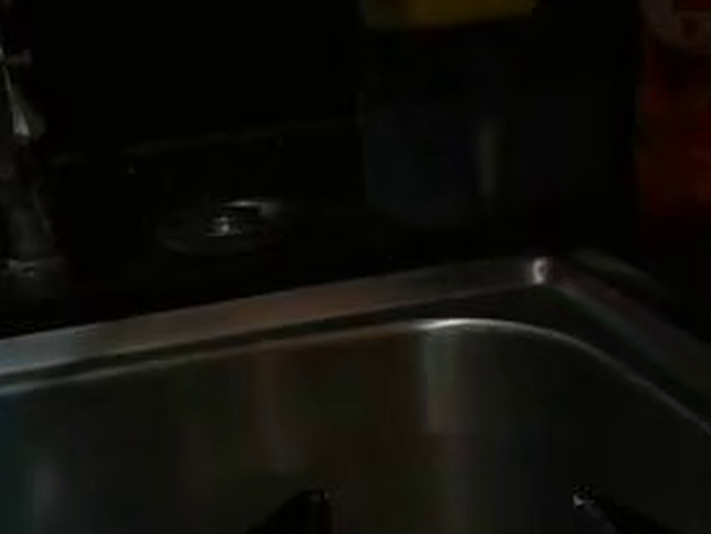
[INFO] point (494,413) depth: 50.2 cm
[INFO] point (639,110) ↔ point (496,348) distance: 13.7 cm
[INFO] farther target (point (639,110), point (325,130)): point (325,130)
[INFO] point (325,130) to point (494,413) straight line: 19.7 cm
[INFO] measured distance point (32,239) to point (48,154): 5.1 cm
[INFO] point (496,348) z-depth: 50.3 cm
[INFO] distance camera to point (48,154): 55.1 cm
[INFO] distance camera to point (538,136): 54.7 cm
